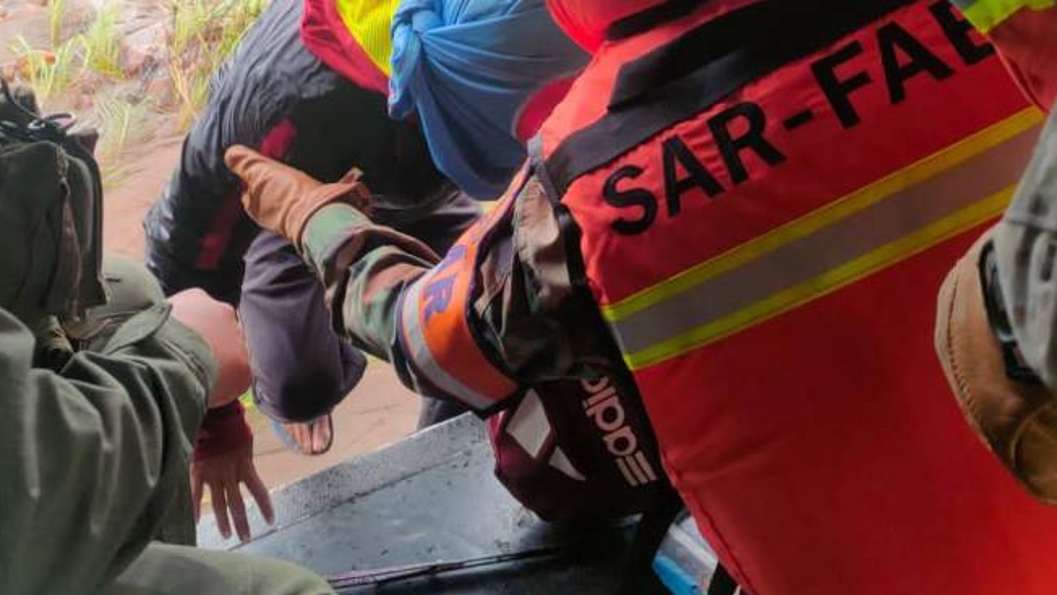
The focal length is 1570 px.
### What distance is there between the camouflage sleeve near x=500, y=292 and the yellow reflective tape near x=829, y=213?
(A) 5.6 inches
(B) 11.8 inches
(C) 24.9 inches
B

